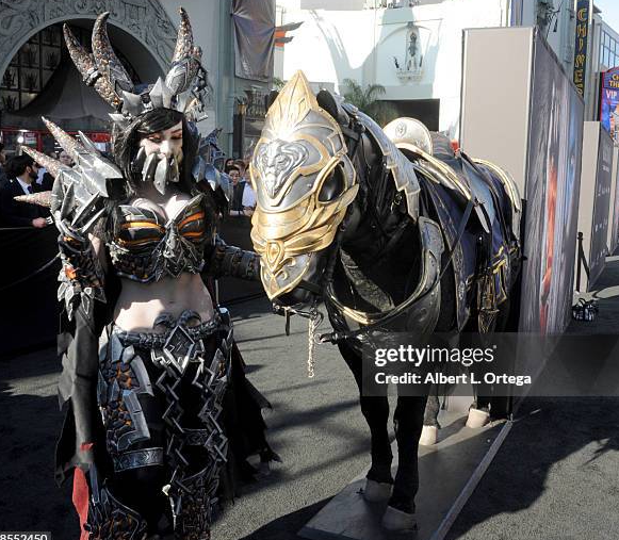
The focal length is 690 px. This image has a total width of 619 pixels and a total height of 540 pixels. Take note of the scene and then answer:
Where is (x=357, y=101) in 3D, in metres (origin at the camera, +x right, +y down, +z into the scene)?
(2.15, -7.56, 31.04)

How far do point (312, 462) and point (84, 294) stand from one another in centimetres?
211

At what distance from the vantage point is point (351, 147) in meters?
2.51

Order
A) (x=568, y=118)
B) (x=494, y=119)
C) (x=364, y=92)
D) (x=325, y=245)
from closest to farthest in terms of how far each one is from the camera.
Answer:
1. (x=325, y=245)
2. (x=494, y=119)
3. (x=568, y=118)
4. (x=364, y=92)

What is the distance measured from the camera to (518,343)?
493 cm

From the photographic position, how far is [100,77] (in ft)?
8.93

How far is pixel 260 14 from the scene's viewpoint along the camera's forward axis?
682 inches

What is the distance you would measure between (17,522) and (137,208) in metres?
1.84

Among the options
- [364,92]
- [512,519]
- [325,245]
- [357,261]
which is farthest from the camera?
[364,92]

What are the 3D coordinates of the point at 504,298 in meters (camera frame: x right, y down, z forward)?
(1.18, 0.17, 4.18)

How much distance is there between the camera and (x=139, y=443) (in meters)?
2.61

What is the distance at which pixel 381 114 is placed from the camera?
30601 mm

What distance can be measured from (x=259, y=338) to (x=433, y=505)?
3.97m

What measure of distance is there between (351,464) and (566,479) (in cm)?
125

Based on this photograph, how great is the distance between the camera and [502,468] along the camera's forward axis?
4167 millimetres

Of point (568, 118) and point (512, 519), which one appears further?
point (568, 118)

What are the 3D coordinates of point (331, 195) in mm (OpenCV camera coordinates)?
(76, -255, 2360)

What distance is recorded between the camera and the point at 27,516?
3.45 metres

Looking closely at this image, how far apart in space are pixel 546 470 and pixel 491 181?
1788 millimetres

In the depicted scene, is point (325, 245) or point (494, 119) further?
point (494, 119)

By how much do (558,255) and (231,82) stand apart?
39.1 feet

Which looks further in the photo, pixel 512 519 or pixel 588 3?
pixel 588 3

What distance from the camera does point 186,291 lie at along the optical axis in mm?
2779
